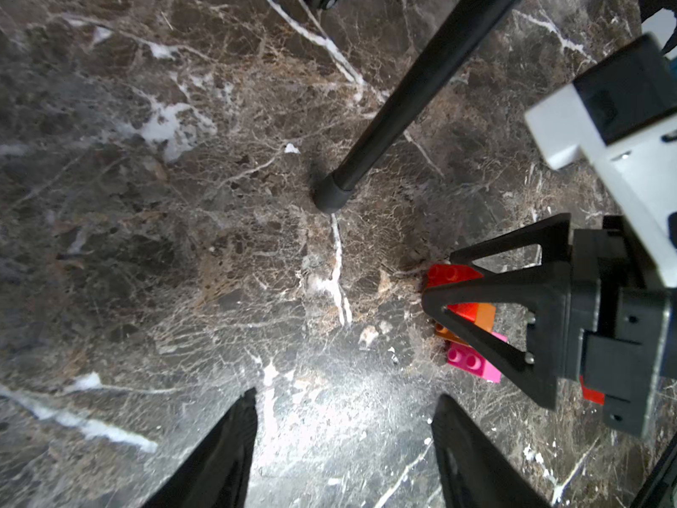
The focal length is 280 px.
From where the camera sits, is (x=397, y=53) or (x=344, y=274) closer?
(x=344, y=274)

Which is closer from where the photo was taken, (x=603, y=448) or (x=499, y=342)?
(x=499, y=342)

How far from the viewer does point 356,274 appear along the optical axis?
0.19 meters

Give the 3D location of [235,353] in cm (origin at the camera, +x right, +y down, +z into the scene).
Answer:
(-5.4, 4.9, 15.2)

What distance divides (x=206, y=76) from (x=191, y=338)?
127 mm

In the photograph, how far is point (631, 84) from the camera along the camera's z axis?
10.7 cm

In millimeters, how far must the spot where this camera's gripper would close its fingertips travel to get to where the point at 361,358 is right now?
95

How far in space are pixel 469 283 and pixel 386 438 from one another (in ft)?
0.38

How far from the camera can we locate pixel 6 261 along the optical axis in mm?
112

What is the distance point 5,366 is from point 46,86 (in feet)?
0.35

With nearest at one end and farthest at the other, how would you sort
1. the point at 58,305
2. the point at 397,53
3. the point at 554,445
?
the point at 58,305 < the point at 397,53 < the point at 554,445

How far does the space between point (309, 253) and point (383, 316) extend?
0.07 meters

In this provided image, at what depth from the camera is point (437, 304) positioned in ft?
0.58

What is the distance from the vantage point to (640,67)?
4.15 inches

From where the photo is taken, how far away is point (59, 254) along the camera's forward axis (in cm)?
12.0

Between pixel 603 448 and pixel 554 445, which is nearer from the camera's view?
pixel 554 445

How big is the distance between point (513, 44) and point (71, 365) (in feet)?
1.35

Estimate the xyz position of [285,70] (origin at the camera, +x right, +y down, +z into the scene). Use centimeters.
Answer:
(-3.2, -10.3, 16.8)

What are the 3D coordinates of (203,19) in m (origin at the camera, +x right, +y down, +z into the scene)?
(-0.071, -0.116, 0.147)

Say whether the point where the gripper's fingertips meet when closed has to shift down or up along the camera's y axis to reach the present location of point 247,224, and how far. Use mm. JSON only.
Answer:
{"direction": "up", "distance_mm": 63}

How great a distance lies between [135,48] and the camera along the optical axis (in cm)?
13.3

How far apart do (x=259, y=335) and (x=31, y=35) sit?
158mm

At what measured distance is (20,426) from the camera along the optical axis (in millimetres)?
114

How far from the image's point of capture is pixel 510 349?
15.9cm

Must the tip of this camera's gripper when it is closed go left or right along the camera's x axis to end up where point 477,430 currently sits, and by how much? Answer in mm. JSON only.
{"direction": "right", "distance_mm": 37}

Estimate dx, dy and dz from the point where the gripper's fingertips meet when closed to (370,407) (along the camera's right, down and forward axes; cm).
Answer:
(2.1, 4.7, 9.5)

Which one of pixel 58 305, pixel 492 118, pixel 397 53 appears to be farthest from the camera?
pixel 492 118
